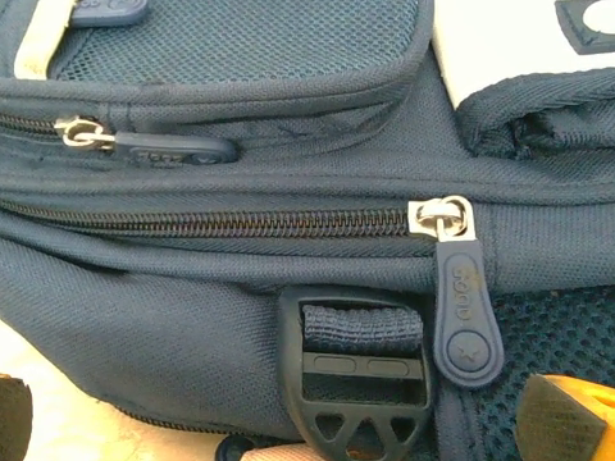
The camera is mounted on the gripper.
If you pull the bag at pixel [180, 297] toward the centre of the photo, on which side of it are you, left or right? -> right
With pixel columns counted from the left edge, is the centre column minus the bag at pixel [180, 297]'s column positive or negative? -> positive
